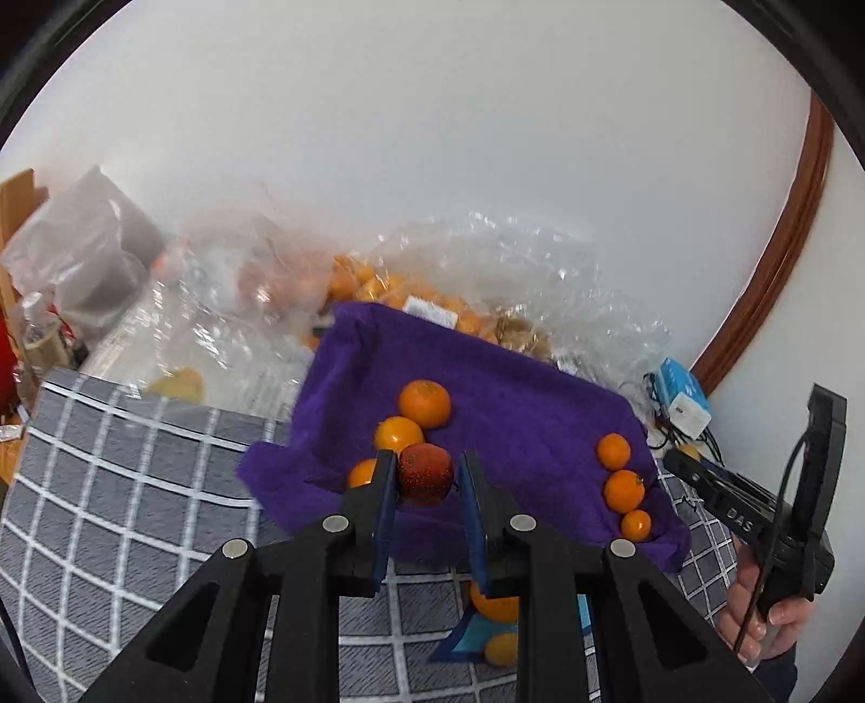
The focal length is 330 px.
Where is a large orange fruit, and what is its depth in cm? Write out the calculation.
Position in the image: (425, 401)
Opposite edges: (404, 388), (449, 418)
Span in the image = sqrt((449 - 404)^2 + (418 - 388)^2) = 54 px
Actual span: about 4.2 cm
Depth = focal length * actual span / span in the image = 330 * 4.2 / 54 = 25.7 cm
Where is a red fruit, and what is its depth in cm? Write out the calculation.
Position in the image: (425, 474)
Opposite edges: (422, 504), (428, 443)
Span in the image = sqrt((428 - 422)^2 + (504 - 443)^2) = 61 px
Actual span: about 2.2 cm
Depth = focal length * actual span / span in the image = 330 * 2.2 / 61 = 11.9 cm
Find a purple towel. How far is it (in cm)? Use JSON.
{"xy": [533, 420], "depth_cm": 32.0}
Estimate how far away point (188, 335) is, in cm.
21.3
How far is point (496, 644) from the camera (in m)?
0.145
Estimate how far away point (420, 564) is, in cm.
18.4
